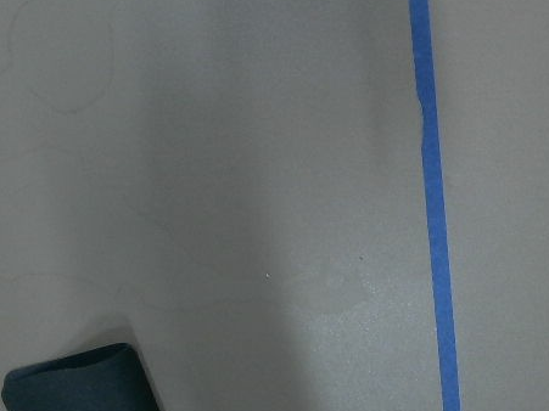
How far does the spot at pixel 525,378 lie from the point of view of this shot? about 32.2cm
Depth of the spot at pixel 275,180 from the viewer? about 31.8cm
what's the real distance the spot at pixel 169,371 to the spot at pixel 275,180 about 13.4cm
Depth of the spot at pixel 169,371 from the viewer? about 34.0cm
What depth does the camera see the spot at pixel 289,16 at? about 30.6cm
